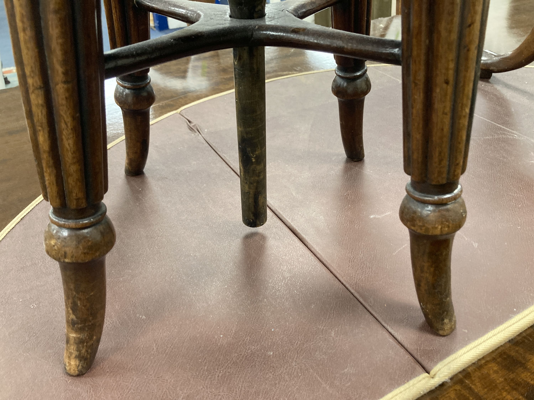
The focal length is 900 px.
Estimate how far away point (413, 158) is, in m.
0.65
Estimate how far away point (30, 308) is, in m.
0.78
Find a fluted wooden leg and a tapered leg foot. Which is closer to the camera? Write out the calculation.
Fluted wooden leg: pixel (135, 119), depth ≈ 93.3 cm
Tapered leg foot: pixel (81, 278), depth ≈ 66.7 cm
Compare the depths: 66.7 < 93.3
Answer: tapered leg foot
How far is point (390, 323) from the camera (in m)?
0.74
